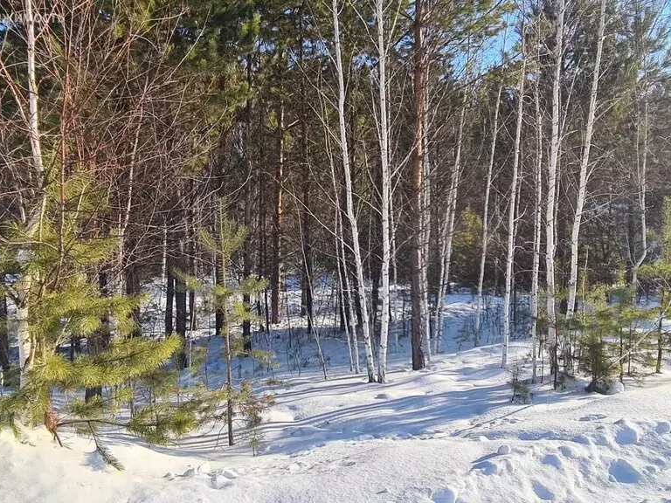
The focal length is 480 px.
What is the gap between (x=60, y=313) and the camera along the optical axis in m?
3.56

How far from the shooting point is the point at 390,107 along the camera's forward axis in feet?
29.1

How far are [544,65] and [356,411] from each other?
625 centimetres

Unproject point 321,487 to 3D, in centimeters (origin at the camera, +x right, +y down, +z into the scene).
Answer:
(-10, 177, 360)

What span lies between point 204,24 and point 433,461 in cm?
754

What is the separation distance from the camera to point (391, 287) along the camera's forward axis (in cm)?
1947

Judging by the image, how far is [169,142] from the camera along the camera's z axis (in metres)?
7.18

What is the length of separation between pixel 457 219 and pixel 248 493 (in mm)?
11735

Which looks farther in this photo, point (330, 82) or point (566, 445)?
point (330, 82)

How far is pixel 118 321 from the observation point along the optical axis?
4.25 metres

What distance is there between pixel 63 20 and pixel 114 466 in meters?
3.23

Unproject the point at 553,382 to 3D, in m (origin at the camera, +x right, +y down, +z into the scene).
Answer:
(3.22, 1.93, 6.98)

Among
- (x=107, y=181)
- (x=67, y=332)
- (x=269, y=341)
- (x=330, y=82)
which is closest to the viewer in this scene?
(x=67, y=332)

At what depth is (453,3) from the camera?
27.5 feet

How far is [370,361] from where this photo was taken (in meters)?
7.77

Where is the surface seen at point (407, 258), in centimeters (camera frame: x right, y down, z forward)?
(192, 20, 1262)

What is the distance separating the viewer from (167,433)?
424 centimetres

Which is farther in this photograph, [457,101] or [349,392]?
[457,101]

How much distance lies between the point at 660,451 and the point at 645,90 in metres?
11.9

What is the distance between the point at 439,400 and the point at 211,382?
5.06m

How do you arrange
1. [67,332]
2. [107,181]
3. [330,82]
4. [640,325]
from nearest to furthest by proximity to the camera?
[67,332] → [107,181] → [640,325] → [330,82]

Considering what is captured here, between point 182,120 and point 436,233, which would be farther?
point 436,233

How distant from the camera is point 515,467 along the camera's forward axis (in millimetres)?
3645
